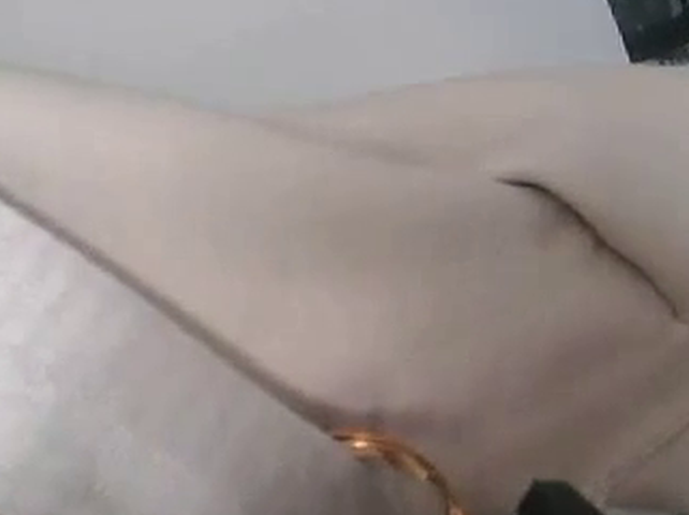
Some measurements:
Is the spot at pixel (89, 28) at less than 20 in from the camera?
A) No
B) Yes
-> B
Which lies at the greater depth: the spot at pixel (245, 59) or the spot at pixel (380, 26)?
A) the spot at pixel (245, 59)
B) the spot at pixel (380, 26)
-> B
Camera distance of the spot at pixel (99, 26)?
A) 1.1 in
B) 2.3 in
C) 5.0 in
D) 10.8 in
-> D
camera to the spot at pixel (108, 74) longer than camera to the spot at pixel (213, 48)?
A) Yes
B) No
-> B
Give an estimate of the distance between the spot at pixel (108, 74) and the spot at pixel (89, 28).
-> 0.5 in.
Is the spot at pixel (361, 3) more distant from the camera than 10 in?
A) Yes
B) No
-> A
Say how far the spot at pixel (213, 48) is from the spot at pixel (245, 59).
-> 0.6 in.
